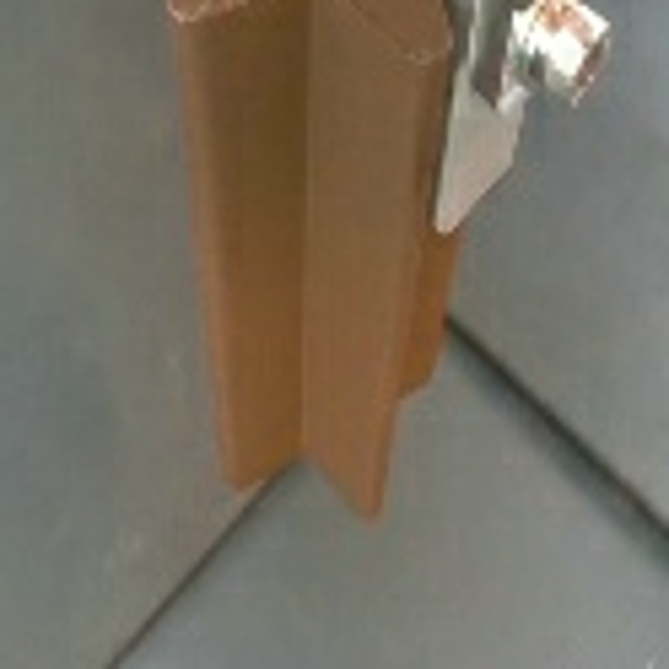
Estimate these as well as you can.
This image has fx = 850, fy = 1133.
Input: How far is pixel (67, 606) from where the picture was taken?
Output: Roughly 26.4 cm.
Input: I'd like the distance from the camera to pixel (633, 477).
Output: Looks like 31.1 cm.
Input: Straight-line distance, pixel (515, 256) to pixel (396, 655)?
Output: It comes to 12.2 cm.
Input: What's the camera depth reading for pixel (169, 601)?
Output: I'd say 28.9 cm.
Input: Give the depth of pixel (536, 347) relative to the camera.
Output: Maybe 32.7 cm.
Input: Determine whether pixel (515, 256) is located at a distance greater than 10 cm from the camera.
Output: yes
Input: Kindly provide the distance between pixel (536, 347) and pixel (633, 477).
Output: Roughly 4.9 cm.
